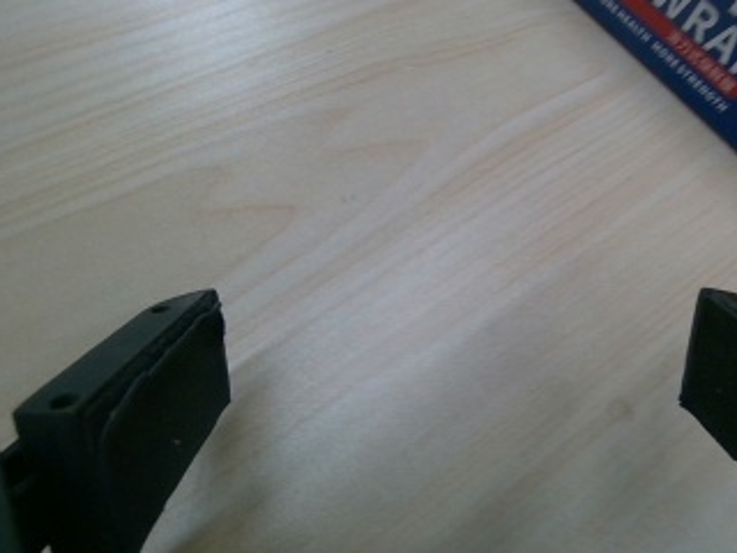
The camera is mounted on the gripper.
Prompt: How far is the surface at (72, 353) from where the picture was taken? [inches] A rough figure will do.
Response: 4

Prompt: distance from the surface at (107, 275) to the surface at (696, 273)? [inches] A rough figure will do.
Response: 6

Prompt: Distance of the surface at (436, 289) from the lens? [inches] A rough figure will do.
Response: 5

Prompt: The surface at (726, 183) closer than the surface at (494, 346)?
Response: no

Prompt: please estimate depth for the surface at (346, 201)
[inches] A rough figure will do.
Response: 5

Prompt: 3 inches — is the surface at (696, 273) closer than that to the camera?
Response: no

Prompt: How far from the camera would you say the surface at (107, 275) is? [inches] A rough figure will do.
Response: 5

Prompt: Next, the distance between the surface at (346, 201) and the surface at (726, 183). [inches] A rough figure will do.
Response: 5

